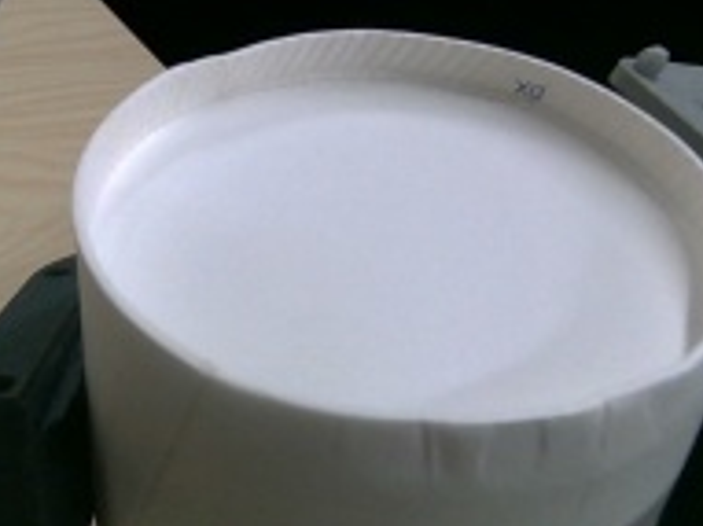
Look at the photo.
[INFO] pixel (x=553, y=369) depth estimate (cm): 6.4
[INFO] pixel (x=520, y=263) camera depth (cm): 7.3
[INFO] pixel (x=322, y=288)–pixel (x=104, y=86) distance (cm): 43.4
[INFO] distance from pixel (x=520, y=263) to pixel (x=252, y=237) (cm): 2.4
